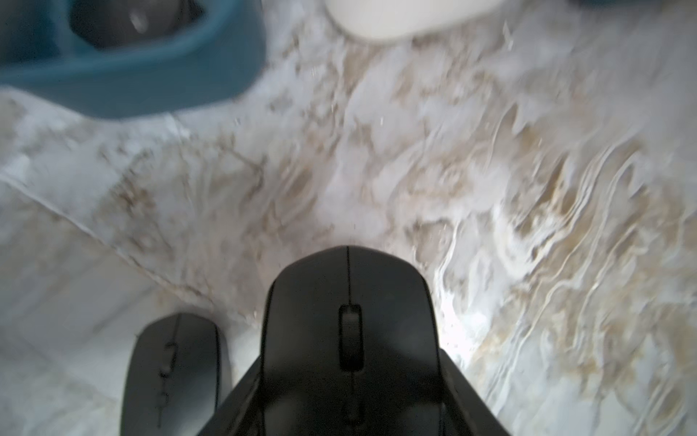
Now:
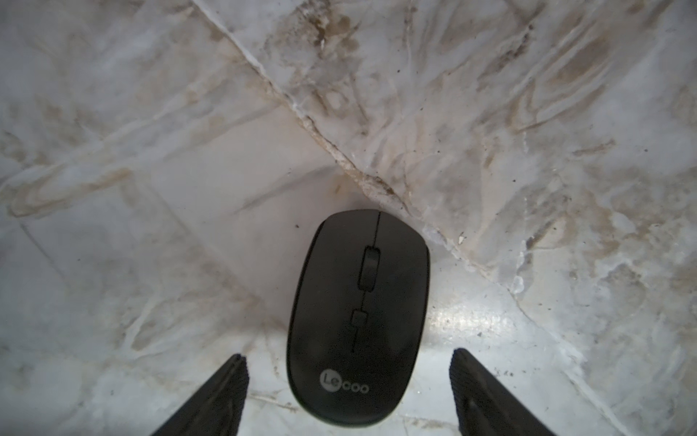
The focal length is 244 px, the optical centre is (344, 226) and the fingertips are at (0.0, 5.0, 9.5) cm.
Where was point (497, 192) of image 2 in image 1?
[269, 275]
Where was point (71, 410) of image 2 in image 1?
out of view
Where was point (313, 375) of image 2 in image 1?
out of view
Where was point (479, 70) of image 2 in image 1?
[238, 202]
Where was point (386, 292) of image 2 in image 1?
[180, 374]
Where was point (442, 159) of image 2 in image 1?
[228, 263]
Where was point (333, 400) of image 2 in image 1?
out of view
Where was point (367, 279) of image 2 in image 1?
[166, 368]
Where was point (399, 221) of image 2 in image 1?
[195, 317]
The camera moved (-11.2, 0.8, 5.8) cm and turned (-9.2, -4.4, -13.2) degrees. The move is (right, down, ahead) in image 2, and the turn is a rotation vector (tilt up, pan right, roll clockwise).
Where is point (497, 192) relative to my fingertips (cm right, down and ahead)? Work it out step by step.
Match in image 1: (269, 275)
Lens distortion: small
With the camera's turn undone = (269, 275) rotated by (9.2, 4.4, 13.2) degrees = (285, 219)
Parallax in x = 285 - 497 = -212 px
Pixels from centre = 285 - 344 = -59 px
Depth = (focal length * move right - pixels from centre * move ahead) / parallax = (244 * (-11.2) - (-59) * 5.8) / (-212) = (-2732.8 - (-342.2)) / (-212) = -2390.6 / (-212) = 11.3 cm
Right of the camera = (x - centre x) * depth / focal length = (497 - 344) * 11.3 / 244 = 7.1 cm
Down from the camera = (y - centre y) * depth / focal length = (192 - 226) * 11.3 / 244 = -1.6 cm
From the fingertips = (right, down, depth) - fingertips = (7.1, -1.6, 11.3) - (0.0, 5.0, 9.5) = (7.1, -6.6, 1.8) cm
If I closed now, would that point be between the fingertips? no
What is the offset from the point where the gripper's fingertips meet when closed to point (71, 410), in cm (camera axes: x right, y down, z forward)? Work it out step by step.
Match in image 1: out of view, so can't triangulate
Depth ≈ 14.1 cm
Right of the camera ≈ -15.9 cm
Down from the camera ≈ 9.9 cm
From the fingertips = (right, down, depth) - fingertips = (-15.9, 9.9, 14.1) - (0.0, 5.0, 9.5) = (-15.9, 4.9, 4.6) cm
If I closed now, would that point be between the fingertips? no
